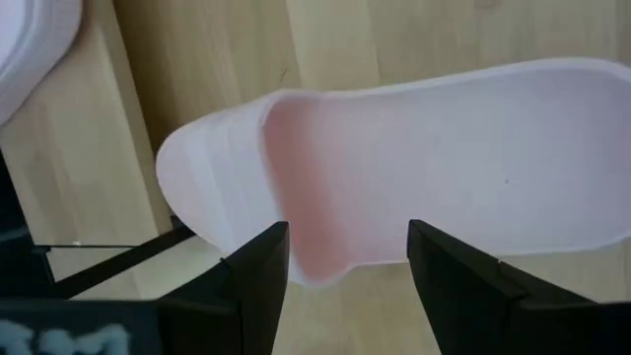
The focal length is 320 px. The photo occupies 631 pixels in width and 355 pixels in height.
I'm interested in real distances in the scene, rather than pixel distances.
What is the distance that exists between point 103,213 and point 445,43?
0.264 metres

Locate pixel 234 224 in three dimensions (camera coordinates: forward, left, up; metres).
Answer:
(0.169, 0.044, -0.024)

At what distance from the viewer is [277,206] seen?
0.149 m

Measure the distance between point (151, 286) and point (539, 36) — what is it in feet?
1.219

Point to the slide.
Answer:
(424, 148)

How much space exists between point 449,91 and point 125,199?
0.729 feet

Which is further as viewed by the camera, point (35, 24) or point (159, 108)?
point (159, 108)

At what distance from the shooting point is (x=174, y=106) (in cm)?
24.7

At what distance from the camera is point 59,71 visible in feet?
0.747

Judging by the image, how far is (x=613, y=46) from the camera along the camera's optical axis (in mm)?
127

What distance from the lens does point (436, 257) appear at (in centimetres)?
8.4

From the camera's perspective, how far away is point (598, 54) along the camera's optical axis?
0.129 m

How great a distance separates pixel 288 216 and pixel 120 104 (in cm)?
14.0

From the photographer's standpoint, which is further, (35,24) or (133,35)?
(133,35)

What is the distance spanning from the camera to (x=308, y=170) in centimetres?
16.5

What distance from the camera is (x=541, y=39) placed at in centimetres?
13.6

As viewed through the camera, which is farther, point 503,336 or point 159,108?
point 159,108

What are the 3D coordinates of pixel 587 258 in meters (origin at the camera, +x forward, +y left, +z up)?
(0.149, -0.127, -0.037)
